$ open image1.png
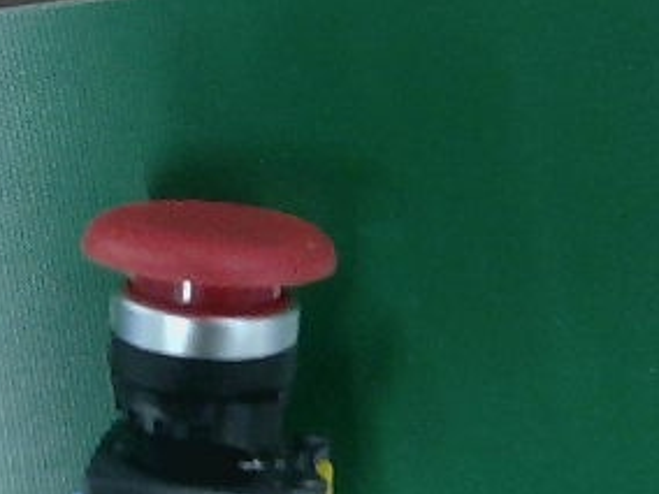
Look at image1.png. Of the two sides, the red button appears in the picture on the left.
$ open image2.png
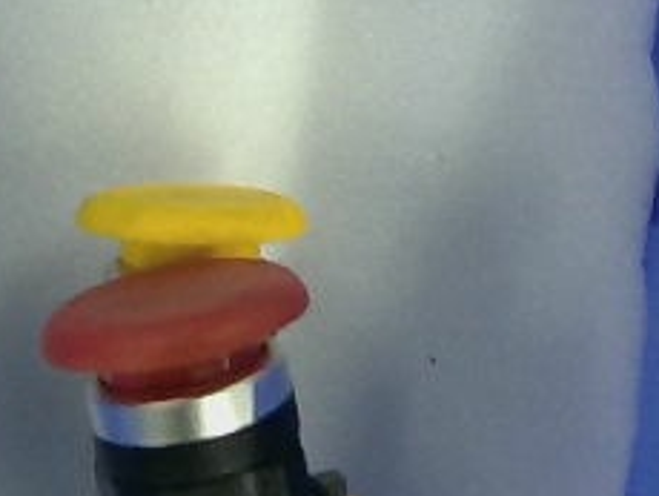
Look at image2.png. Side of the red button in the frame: left.
